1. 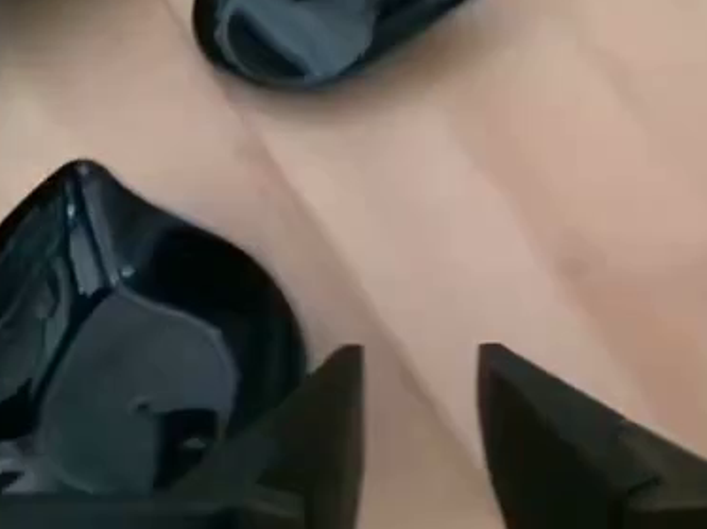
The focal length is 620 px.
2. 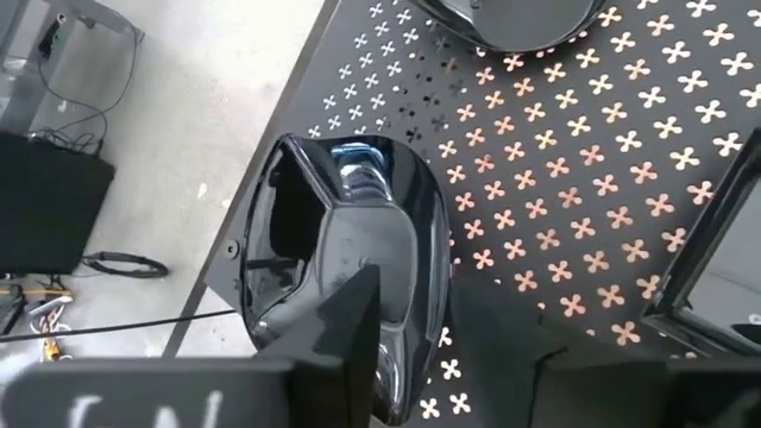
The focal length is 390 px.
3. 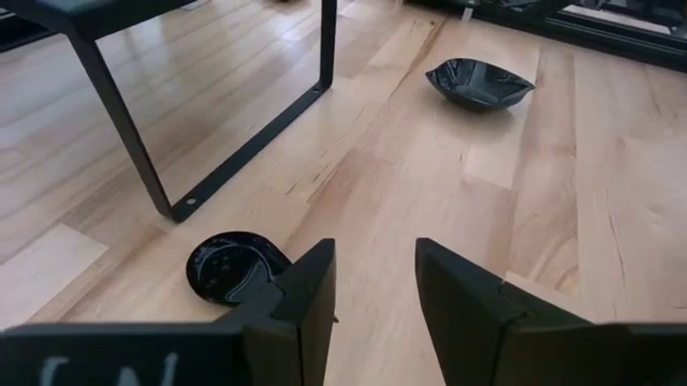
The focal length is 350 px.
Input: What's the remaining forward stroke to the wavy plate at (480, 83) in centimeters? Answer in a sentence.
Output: Only counting the approach direction, the wavy plate at (480, 83) is forward of the fingertip plane by 28 centimetres.
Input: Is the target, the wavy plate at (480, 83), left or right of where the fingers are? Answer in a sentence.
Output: Measured against the claw, the wavy plate at (480, 83) lies right.
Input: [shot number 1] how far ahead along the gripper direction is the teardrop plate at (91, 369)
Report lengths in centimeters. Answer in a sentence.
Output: The teardrop plate at (91, 369) lies ahead of the gripper tips, along the gripper axis, by 3 centimetres.
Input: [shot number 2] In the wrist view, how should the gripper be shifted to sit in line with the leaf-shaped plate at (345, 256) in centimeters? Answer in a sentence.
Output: The lateral and vertical move bringing the gripper in line with the leaf-shaped plate at (345, 256) is 2 centimetres to the left and 1 centimetre up.
